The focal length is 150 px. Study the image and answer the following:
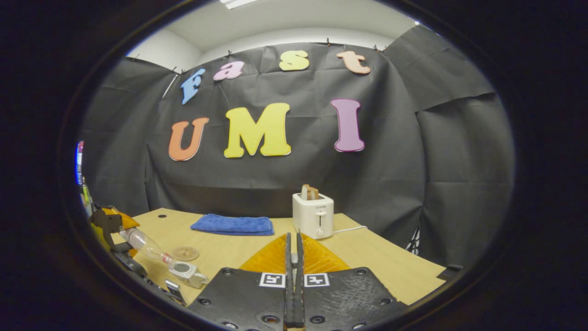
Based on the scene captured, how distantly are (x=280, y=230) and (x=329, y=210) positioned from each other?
0.253 meters

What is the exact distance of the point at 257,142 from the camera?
2.340 feet

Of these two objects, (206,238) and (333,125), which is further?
(333,125)

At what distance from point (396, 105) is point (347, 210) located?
69.9 cm

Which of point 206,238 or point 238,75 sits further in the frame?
point 238,75

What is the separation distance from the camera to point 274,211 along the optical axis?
2.460 ft

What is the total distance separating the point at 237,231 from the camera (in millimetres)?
564

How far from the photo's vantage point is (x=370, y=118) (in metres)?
0.633

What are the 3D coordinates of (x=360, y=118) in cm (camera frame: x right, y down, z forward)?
(34.3, -33.8, 64.1)

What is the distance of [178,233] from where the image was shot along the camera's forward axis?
48.4 cm

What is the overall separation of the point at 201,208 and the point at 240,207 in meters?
0.271

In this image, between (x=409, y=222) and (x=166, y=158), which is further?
(x=166, y=158)

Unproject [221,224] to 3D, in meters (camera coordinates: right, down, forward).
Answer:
(-0.318, 0.236, 0.615)

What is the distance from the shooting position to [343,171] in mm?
699

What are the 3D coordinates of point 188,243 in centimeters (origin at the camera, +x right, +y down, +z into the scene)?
(-38.2, 27.2, 41.4)

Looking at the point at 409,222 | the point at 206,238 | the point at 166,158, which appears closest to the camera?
the point at 206,238

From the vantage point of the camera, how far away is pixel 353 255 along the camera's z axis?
369 millimetres

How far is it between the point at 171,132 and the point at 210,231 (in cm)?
79.8

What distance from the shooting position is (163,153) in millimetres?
755

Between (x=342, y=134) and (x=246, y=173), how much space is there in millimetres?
509

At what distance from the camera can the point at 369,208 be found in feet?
2.262

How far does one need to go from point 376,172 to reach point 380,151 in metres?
0.117

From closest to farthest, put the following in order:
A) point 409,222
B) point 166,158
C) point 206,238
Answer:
1. point 206,238
2. point 409,222
3. point 166,158
